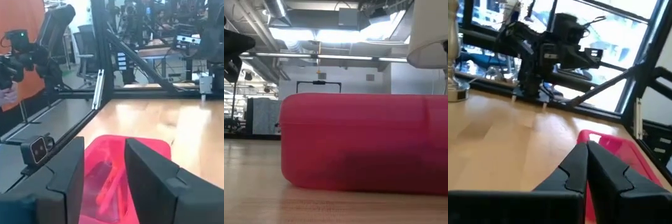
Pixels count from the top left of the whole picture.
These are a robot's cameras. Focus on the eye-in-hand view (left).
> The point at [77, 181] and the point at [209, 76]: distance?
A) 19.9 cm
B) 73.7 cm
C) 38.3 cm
B)
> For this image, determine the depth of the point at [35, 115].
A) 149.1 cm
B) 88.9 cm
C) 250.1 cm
C)
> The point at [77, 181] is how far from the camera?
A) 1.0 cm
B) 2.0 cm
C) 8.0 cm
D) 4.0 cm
C)
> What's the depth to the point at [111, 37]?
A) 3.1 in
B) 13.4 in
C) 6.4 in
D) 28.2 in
D)
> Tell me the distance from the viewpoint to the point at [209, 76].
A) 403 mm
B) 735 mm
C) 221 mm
B)
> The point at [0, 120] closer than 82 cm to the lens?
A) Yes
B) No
B)
